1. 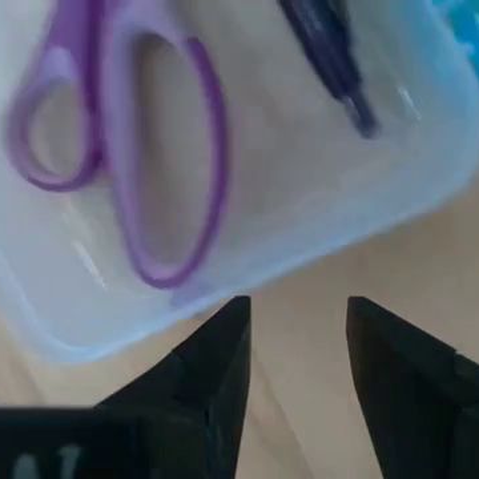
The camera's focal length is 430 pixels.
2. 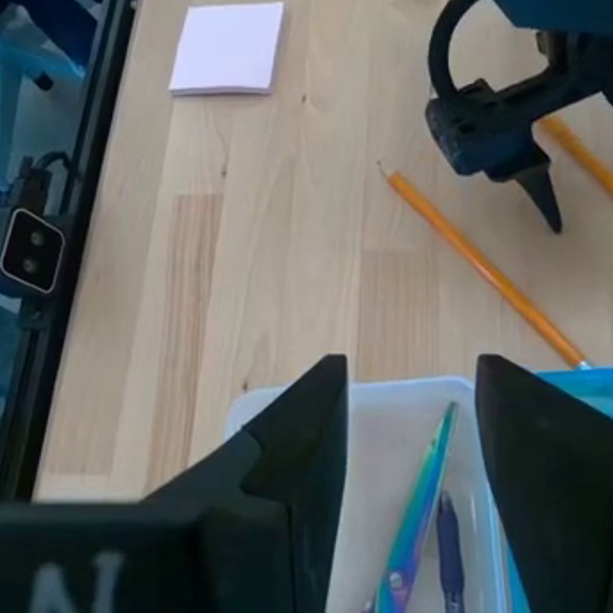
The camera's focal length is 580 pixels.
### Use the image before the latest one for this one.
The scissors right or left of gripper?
left

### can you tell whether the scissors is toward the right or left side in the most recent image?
right

